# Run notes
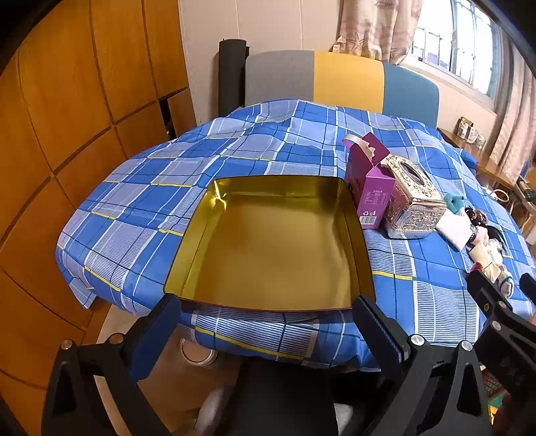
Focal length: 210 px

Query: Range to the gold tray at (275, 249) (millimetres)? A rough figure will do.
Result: 354 mm
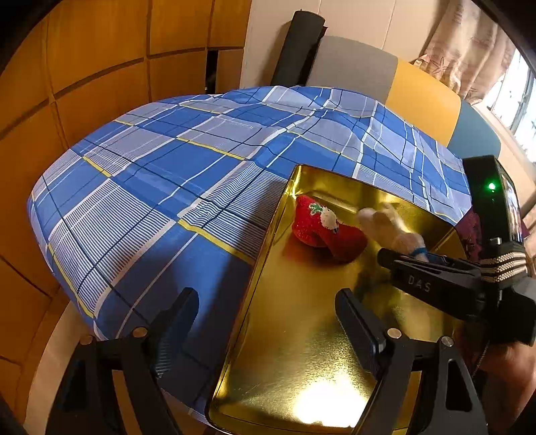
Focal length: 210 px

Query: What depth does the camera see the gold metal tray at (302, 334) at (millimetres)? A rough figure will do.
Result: 168 mm
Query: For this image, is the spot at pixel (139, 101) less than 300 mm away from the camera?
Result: No
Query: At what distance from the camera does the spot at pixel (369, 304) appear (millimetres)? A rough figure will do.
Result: 191 mm
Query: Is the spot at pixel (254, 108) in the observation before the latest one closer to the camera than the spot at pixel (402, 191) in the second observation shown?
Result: No
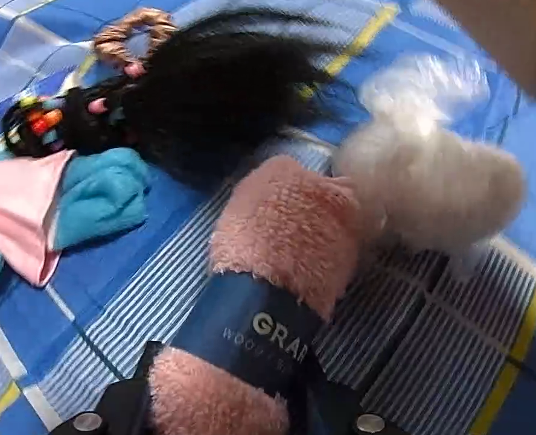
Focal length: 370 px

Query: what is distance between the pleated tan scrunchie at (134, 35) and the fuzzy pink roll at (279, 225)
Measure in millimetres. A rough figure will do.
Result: 199 mm
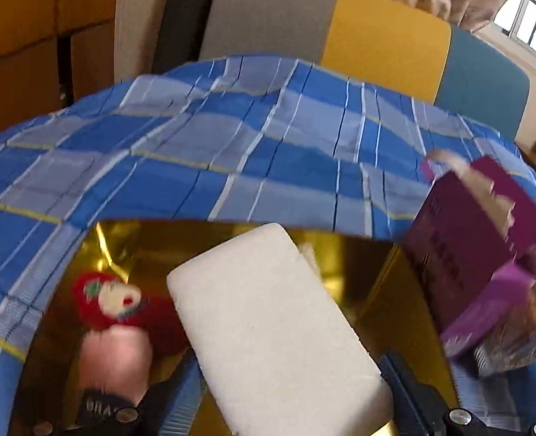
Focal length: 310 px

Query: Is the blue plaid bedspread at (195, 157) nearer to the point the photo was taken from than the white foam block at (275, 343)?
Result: No
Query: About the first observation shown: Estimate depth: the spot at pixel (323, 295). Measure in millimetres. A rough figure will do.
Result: 289 mm
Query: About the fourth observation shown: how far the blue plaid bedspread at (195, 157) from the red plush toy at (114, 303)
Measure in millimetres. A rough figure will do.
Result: 277 mm
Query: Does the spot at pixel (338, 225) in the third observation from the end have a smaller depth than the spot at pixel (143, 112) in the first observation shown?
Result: Yes
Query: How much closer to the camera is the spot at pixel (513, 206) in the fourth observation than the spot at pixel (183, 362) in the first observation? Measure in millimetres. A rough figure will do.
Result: 474 mm
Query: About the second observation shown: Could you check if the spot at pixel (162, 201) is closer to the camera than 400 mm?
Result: Yes
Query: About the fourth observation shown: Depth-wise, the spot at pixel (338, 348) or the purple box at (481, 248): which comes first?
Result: The spot at pixel (338, 348)
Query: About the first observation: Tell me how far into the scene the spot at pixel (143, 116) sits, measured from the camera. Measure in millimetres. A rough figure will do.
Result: 848 mm
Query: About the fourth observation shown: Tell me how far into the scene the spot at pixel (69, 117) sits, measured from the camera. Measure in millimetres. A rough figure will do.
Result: 554 mm
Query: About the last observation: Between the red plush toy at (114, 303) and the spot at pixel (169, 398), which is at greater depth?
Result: The red plush toy at (114, 303)
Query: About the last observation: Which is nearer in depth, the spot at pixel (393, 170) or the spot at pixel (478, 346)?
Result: The spot at pixel (478, 346)
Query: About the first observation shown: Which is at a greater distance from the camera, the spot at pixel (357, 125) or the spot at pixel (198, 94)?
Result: The spot at pixel (198, 94)
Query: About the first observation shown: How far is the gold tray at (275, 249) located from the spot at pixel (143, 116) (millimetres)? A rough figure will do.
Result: 1085 mm
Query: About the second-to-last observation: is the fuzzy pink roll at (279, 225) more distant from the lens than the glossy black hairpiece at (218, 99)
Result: No
